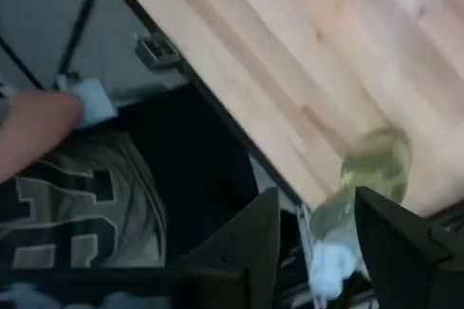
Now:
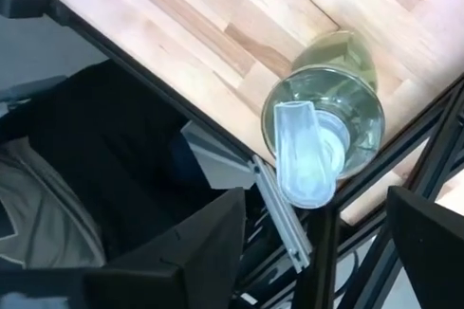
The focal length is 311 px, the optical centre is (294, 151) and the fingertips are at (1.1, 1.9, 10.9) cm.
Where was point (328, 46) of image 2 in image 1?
[375, 152]
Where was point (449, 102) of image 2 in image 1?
out of view
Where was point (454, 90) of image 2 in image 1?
out of view
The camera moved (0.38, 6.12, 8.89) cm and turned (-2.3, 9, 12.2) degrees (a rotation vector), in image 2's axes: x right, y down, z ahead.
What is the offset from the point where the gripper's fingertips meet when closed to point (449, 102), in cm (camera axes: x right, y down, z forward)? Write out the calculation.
In image 1: out of view, so can't triangulate
Depth by eye ≈ 28.7 cm
Right of the camera = (x - centre x) · depth / focal length = (449 - 294) · 28.7 / 311 = 14.3 cm
Down from the camera = (y - centre y) · depth / focal length = (102 - 151) · 28.7 / 311 = -4.5 cm
From the fingertips = (right, down, depth) - fingertips = (14.3, -4.5, 28.7) - (1.1, 1.9, 10.9) = (13.2, -6.4, 17.8) cm
Between the fingers? no
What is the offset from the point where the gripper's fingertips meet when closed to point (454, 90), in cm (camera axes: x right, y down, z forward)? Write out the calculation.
In image 1: out of view, so can't triangulate
Depth by eye ≈ 29.6 cm
Right of the camera ≈ 15.4 cm
Down from the camera ≈ -5.9 cm
From the fingertips = (right, down, depth) - fingertips = (15.4, -5.9, 29.6) - (1.1, 1.9, 10.9) = (14.3, -7.8, 18.7) cm
Between the fingers? no
